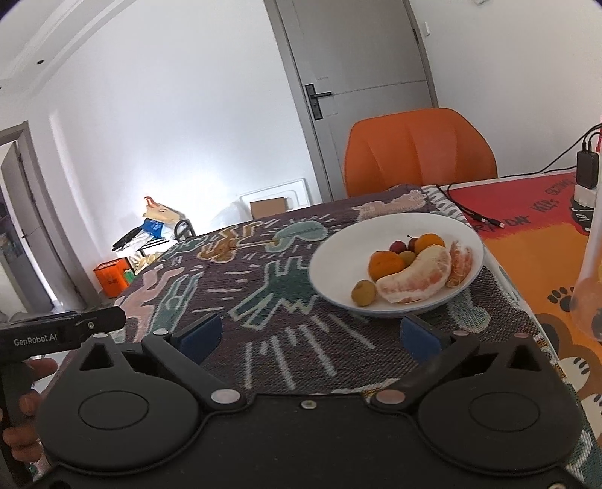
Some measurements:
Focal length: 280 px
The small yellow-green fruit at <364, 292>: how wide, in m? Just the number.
0.027
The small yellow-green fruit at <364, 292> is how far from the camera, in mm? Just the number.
280
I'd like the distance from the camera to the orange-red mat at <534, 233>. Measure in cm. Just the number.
31.7
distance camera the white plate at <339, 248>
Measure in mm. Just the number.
367
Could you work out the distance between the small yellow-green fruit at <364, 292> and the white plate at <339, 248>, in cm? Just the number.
10.0
